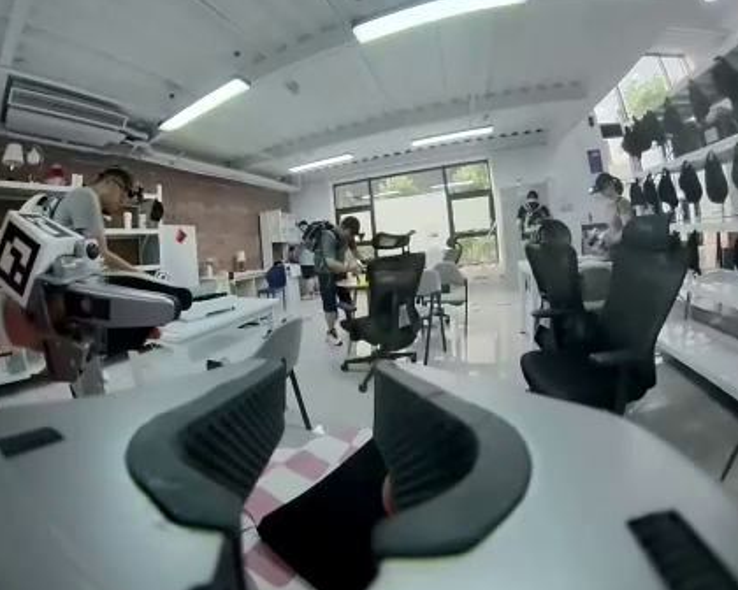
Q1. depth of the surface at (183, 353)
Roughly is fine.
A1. 1.1 m.

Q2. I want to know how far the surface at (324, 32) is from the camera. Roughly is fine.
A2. 1.4 m.

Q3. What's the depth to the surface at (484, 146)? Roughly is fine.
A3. 4.1 m.

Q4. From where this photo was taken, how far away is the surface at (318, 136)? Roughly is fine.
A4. 3.6 m.

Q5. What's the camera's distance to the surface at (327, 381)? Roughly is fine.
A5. 2.2 m.

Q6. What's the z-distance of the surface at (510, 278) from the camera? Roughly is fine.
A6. 4.6 m.

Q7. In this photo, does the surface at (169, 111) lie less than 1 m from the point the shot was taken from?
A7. Nope.

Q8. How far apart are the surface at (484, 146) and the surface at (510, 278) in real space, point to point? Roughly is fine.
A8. 2.4 m.

